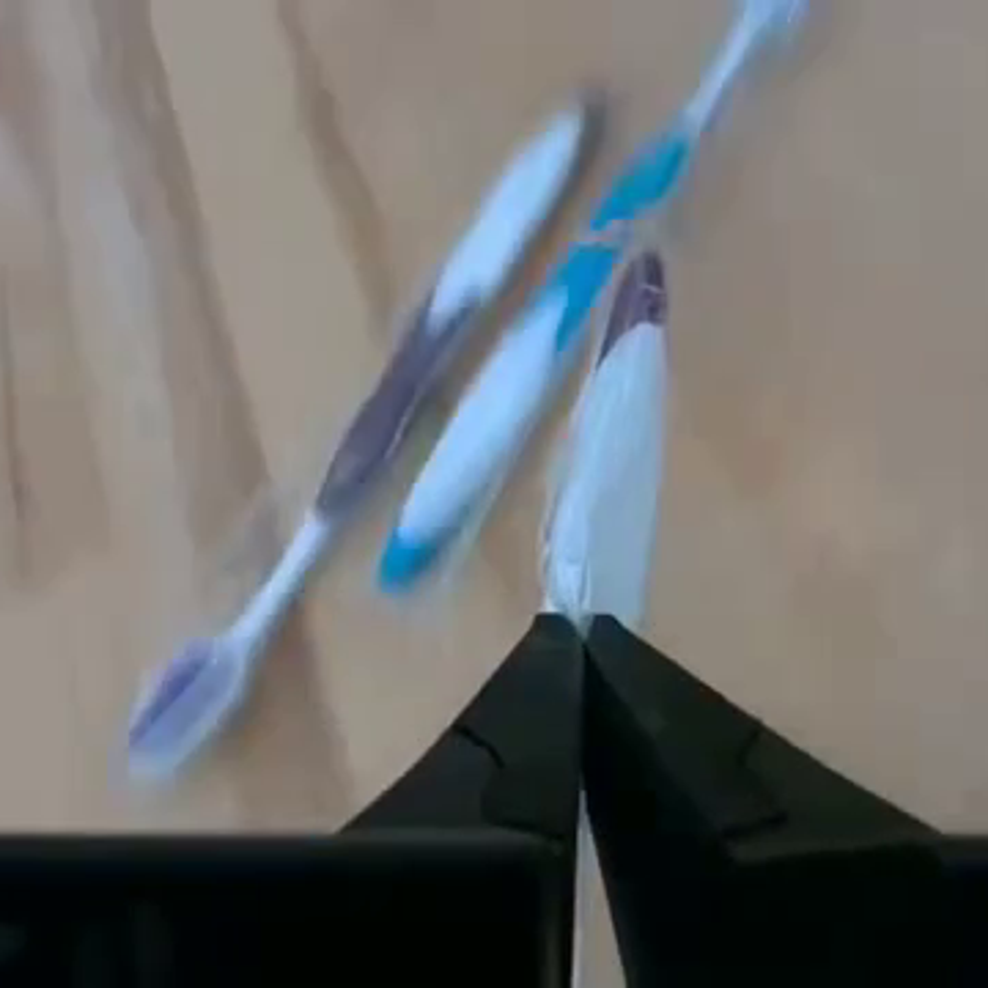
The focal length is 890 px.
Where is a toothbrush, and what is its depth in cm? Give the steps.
Position in the image: (190, 698)
Endpoints: (137, 774), (599, 110)
Apparent size = √((599 − 137)² + (774 − 110)²) = 809 px
Physical size ≈ 18.7 cm
Depth = focal length × physical size / apparent size = 890 × 18.7 / 809 = 20.6 cm
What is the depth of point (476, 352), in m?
0.200
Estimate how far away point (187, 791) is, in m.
0.190
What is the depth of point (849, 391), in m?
0.170
